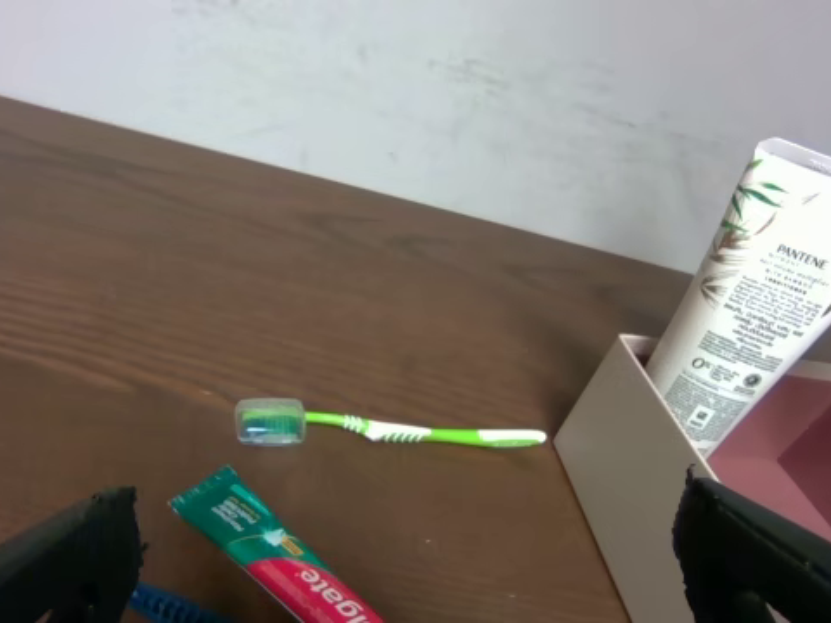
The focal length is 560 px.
If the red-green toothpaste tube were pushed to the right in the image, would it end up nearer the photo's centre?
yes
Would panning the wrist camera slightly right bring the red-green toothpaste tube nearer the image centre?
no
